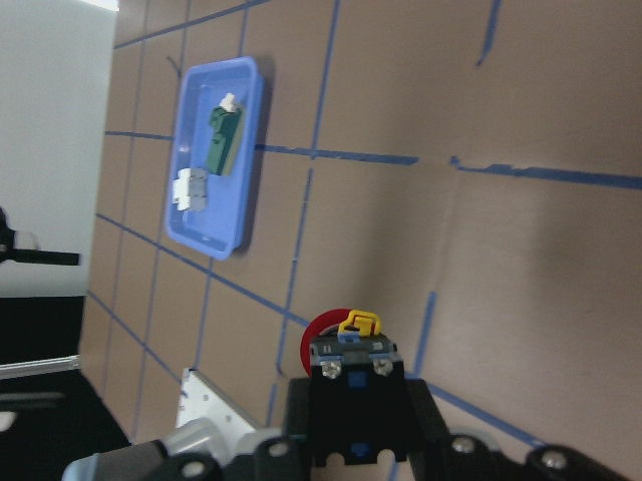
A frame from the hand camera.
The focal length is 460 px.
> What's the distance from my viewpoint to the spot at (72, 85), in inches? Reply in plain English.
Around 61.7 inches.
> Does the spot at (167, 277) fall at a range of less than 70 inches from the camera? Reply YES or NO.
YES
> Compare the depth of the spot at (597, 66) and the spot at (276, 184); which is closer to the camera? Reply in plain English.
The spot at (597, 66).
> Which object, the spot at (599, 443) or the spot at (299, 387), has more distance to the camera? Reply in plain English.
The spot at (599, 443), it's more distant.
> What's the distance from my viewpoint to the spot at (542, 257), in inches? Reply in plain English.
Close to 16.8 inches.
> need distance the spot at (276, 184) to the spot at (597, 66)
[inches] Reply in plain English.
18.7 inches or so.
